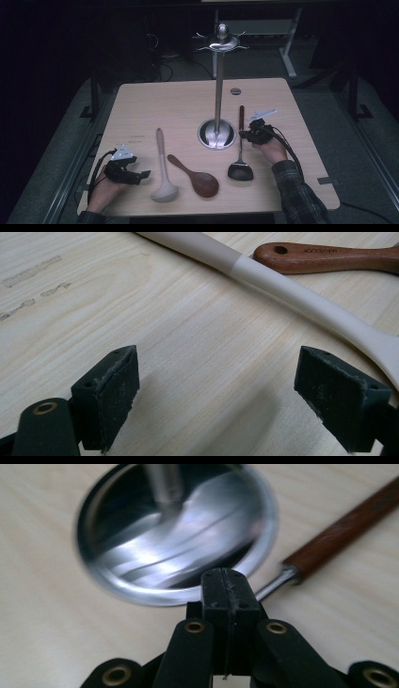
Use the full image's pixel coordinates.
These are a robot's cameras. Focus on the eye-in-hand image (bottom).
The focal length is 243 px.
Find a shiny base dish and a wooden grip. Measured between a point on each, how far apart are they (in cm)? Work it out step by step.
Shiny base dish: at (128, 582), depth ≈ 15.4 cm
Wooden grip: at (354, 521), depth ≈ 15.5 cm
Difference across the image ≈ 15.0 cm
Depth difference = 15.5 − 15.4 = 0.1 cm
Total distance = √(difference across the image² + depth difference²) = √(15.0² + 0.1²) = 15.0 cm
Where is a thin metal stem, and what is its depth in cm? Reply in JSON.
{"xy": [273, 582], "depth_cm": 14.5}
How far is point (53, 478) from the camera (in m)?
0.209
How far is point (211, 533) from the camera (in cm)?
16.1
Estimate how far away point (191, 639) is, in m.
0.065
